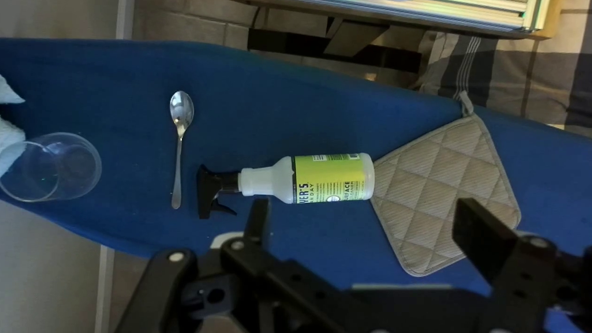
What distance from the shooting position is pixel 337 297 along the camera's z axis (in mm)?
85

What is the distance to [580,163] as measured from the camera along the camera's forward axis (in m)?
0.540

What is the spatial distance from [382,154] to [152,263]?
462mm

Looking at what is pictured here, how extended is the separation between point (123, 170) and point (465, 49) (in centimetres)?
83.4

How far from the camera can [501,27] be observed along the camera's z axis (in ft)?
1.902

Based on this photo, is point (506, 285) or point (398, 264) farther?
point (398, 264)

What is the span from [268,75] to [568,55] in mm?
629

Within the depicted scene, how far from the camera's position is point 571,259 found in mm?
114

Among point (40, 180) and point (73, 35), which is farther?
point (73, 35)

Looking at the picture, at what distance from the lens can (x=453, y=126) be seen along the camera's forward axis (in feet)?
1.716

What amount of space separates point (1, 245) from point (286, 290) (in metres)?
1.078

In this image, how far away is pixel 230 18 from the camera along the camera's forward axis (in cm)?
134.8

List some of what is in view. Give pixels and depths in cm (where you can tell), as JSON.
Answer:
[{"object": "spray bottle", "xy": [329, 179], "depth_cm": 46.6}, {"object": "clear glass", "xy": [75, 169]}, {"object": "white cloth", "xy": [8, 135], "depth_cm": 46.7}, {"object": "spoon", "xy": [180, 142], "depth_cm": 50.5}]

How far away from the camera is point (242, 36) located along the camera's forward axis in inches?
53.52

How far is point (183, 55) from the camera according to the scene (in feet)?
1.632

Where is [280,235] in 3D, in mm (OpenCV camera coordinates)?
(-25, 109, 537)

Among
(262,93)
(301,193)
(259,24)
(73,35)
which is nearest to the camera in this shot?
(301,193)

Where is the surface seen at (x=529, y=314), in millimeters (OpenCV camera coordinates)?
(53, 33, 77)
